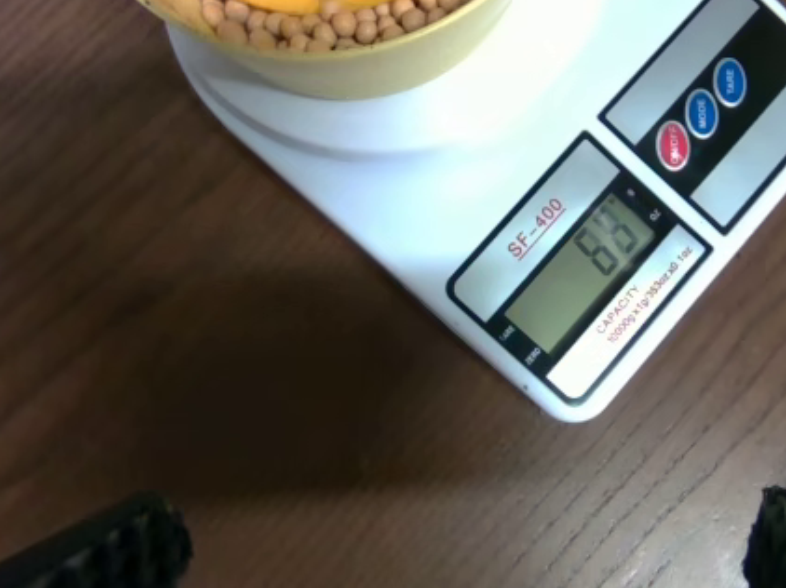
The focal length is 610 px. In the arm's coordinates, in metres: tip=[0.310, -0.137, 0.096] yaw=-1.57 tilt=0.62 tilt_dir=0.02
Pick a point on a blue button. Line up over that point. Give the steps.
Blue button: pixel (731, 79)
Going straight down, the gripper lands at: (474, 478)
Gap right in the image ≈ 0.081 m
Gap up in the image ≈ 0.125 m
Image right, in the arm's axes = (cos(yaw), sin(yaw)) = (cos(-1.57), sin(-1.57)) = (0.001, -1.000)
Image up, in the arm's axes = (-sin(yaw), cos(yaw)) = (1.000, 0.001)
Move = gap right × image right + gap up × image up = 0.081 × (0.001, -1.000) + 0.125 × (1.000, 0.001) = (0.125, -0.081) m
Goal = tip + move = (0.310, -0.137) + (0.125, -0.081) = (0.435, -0.218) m
Length of the move = √(0.125² + (-0.081)²) = 0.149 m
Lined up already (within 0.02 m)? 0.149 ≥ 0.02, so no
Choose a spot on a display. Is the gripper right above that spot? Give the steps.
Display: pixel (585, 268)
Going straight down, the gripper lands at: (474, 478)
Gap right in the image ≈ 0.033 m
Gap up in the image ≈ 0.062 m
Image right, in the arm's axes = (cos(yaw), sin(yaw)) = (cos(-1.57), sin(-1.57)) = (0.001, -1.000)
Image up, in the arm's axes = (-sin(yaw), cos(yaw)) = (1.000, 0.001)
Move = gap right × image right + gap up × image up = 0.033 × (0.001, -1.000) + 0.062 × (1.000, 0.001) = (0.062, -0.033) m
Goal = tip + move = (0.310, -0.137) + (0.062, -0.033) = (0.372, -0.170) m
Length of the move = √(0.062² + (-0.033)²) = 0.070 m
Lined up (within 0.02 m)? 0.070 ≥ 0.02, so no
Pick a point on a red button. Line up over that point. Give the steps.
Red button: pixel (673, 134)
Going straight down, the gripper lands at: (474, 478)
Gap right in the image ≈ 0.062 m
Gap up in the image ≈ 0.106 m
Image right, in the arm's axes = (cos(yaw), sin(yaw)) = (cos(-1.57), sin(-1.57)) = (0.001, -1.000)
Image up, in the arm's axes = (-sin(yaw), cos(yaw)) = (1.000, 0.001)
Move = gap right × image right + gap up × image up = 0.062 × (0.001, -1.000) + 0.106 × (1.000, 0.001) = (0.106, -0.062) m
Goal = tip + move = (0.310, -0.137) + (0.106, -0.062) = (0.416, -0.199) m
Length of the move = √(0.106² + (-0.062)²) = 0.123 m
Lined up already (within 0.02 m)? 0.123 ≥ 0.02, so no
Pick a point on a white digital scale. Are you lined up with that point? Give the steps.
White digital scale: pixel (555, 185)
Going straight down, the gripper lands at: (474, 478)
Gap right in the image ≈ 0.024 m
Gap up in the image ≈ 0.088 m
Image right, in the arm's axes = (cos(yaw), sin(yaw)) = (cos(-1.57), sin(-1.57)) = (0.001, -1.000)
Image up, in the arm's axes = (-sin(yaw), cos(yaw)) = (1.000, 0.001)
Move = gap right × image right + gap up × image up = 0.024 × (0.001, -1.000) + 0.088 × (1.000, 0.001) = (0.088, -0.024) m
Goal = tip + move = (0.310, -0.137) + (0.088, -0.024) = (0.398, -0.161) m
Length of the move = √(0.088² + (-0.024)²) = 0.091 m
Lined up (within 0.02 m)? 0.091 ≥ 0.02, so no
